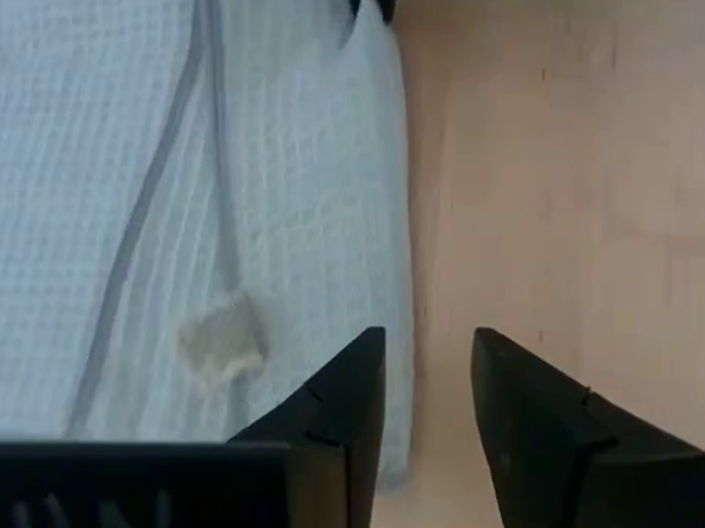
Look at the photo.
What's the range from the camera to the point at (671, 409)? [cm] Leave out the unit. 13.7
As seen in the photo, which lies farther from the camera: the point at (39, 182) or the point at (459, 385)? point at (39, 182)
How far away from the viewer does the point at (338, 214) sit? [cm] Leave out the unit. 17.6
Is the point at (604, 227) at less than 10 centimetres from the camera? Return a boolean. false
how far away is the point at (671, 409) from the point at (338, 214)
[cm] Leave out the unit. 12.4
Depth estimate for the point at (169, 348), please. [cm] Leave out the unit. 18.3
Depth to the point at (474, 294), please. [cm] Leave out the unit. 16.0
